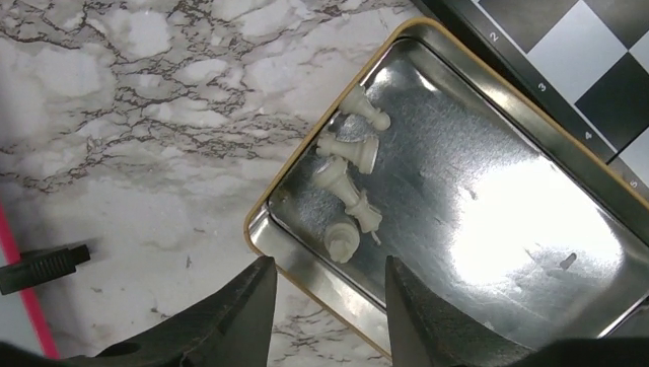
**Question:** is the point at (575, 272) closer than 30 cm to the camera
**Answer:** yes

**Question:** is the point at (81, 196) closer than 60 cm to the camera
**Answer:** yes

**Question:** is the point at (432, 268) closer than 40 cm to the camera
**Answer:** yes

**Question:** is the point at (29, 98) closer than 9 cm to the camera
**Answer:** no

**Question:** is the point at (152, 273) closer than 56 cm to the camera
**Answer:** yes

**Question:** is the point at (419, 185) closer than 9 cm to the camera
**Answer:** no

**Question:** camera to the point at (544, 26) distance pls
**Answer:** 18.9 cm

**Question:** Give an estimate of the distance between the point at (419, 185) and the point at (152, 273).
**Answer:** 15.1 cm

